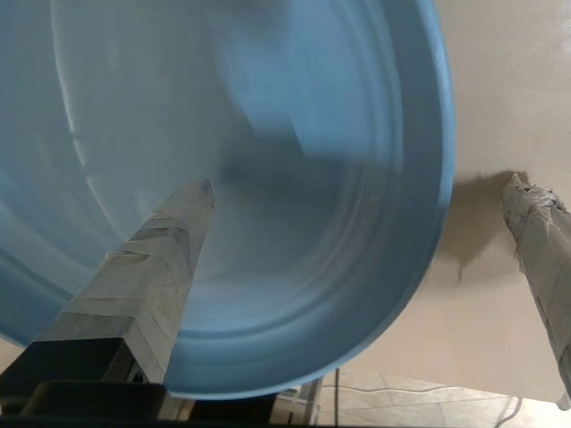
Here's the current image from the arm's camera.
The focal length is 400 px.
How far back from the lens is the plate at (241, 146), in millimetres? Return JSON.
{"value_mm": 183}
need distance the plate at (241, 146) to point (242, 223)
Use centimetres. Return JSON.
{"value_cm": 3.6}
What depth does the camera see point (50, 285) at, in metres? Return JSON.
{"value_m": 0.190}
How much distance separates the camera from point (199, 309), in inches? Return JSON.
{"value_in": 7.4}
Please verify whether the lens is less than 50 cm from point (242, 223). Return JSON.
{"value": true}
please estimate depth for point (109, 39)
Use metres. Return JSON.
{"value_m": 0.183}
